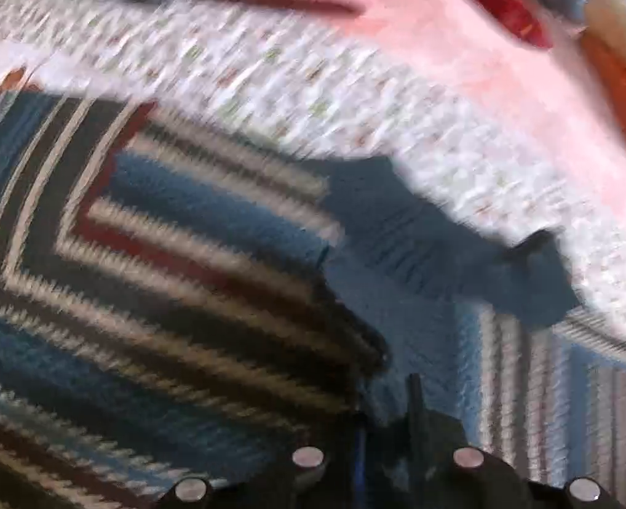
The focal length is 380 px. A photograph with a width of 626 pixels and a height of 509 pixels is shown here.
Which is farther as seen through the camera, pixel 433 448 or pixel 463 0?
pixel 463 0

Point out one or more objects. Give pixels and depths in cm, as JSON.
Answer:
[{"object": "striped knit sweater", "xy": [108, 291], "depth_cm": 15.1}]

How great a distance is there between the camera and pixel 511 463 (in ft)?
0.510

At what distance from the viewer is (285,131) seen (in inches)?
8.87

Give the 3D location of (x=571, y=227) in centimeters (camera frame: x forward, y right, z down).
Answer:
(28.9, 23.5, -3.1)

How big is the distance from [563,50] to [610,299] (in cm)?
68.8

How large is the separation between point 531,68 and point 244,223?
21.12 inches

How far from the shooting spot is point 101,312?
0.478 ft

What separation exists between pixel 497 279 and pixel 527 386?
0.066 meters

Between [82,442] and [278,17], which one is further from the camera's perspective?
[278,17]

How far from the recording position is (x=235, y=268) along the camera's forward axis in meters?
0.173

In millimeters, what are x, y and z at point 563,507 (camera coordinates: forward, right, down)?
(49, 47, 50)

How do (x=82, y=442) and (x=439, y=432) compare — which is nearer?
(x=439, y=432)

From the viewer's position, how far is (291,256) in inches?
7.17

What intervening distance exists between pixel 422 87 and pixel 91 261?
0.932ft

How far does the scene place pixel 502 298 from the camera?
198 millimetres

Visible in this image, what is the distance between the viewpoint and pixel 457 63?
362mm

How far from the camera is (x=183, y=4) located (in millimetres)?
263
